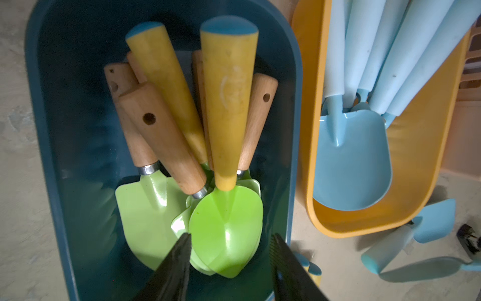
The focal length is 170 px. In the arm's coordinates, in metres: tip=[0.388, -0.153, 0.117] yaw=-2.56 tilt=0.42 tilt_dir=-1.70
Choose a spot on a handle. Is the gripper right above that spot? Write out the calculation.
Handle: at (144, 105)
Going straight down, the gripper lands at: (217, 201)
Gap right in the image ≈ -0.044 m
Gap up in the image ≈ 0.071 m
Image right, in the arm's axes = (cos(yaw), sin(yaw)) = (cos(-2.56), sin(-2.56)) = (-0.836, -0.549)
Image up, in the arm's axes = (-sin(yaw), cos(yaw)) = (0.549, -0.836)
Move = gap right × image right + gap up × image up = -0.044 × (-0.836, -0.549) + 0.071 × (0.549, -0.836) = (0.076, -0.035) m
Goal = tip + move = (0.388, -0.153) + (0.076, -0.035) = (0.464, -0.188) m
Distance to move = √(0.076² + (-0.035)²) = 0.084 m
Lined up (within 0.02 m)? 0.084 ≥ 0.02, so no
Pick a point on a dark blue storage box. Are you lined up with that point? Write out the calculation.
Dark blue storage box: at (76, 31)
Going straight down, the gripper lands at: (217, 201)
Gap right in the image ≈ -0.085 m
Gap up in the image ≈ 0.115 m
Image right, in the arm's axes = (cos(yaw), sin(yaw)) = (cos(-2.56), sin(-2.56)) = (-0.836, -0.549)
Image up, in the arm's axes = (-sin(yaw), cos(yaw)) = (0.549, -0.836)
Move = gap right × image right + gap up × image up = -0.085 × (-0.836, -0.549) + 0.115 × (0.549, -0.836) = (0.134, -0.049) m
Goal = tip + move = (0.388, -0.153) + (0.134, -0.049) = (0.522, -0.202) m
Distance to move = √(0.134² + (-0.049)²) = 0.143 m
Lined up (within 0.02 m)? 0.143 ≥ 0.02, so no
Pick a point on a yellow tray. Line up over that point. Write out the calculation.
Yellow tray: at (418, 130)
Going straight down, the gripper lands at: (217, 201)
Gap right in the image ≈ 0.230 m
Gap up in the image ≈ 0.052 m
Image right, in the arm's axes = (cos(yaw), sin(yaw)) = (cos(-2.56), sin(-2.56)) = (-0.836, -0.549)
Image up, in the arm's axes = (-sin(yaw), cos(yaw)) = (0.549, -0.836)
Move = gap right × image right + gap up × image up = 0.230 × (-0.836, -0.549) + 0.052 × (0.549, -0.836) = (-0.164, -0.170) m
Goal = tip + move = (0.388, -0.153) + (-0.164, -0.170) = (0.224, -0.323) m
Distance to move = √((-0.164)² + (-0.170)²) = 0.236 m
Lined up to begin with (within 0.02 m)? 0.236 ≥ 0.02, so no
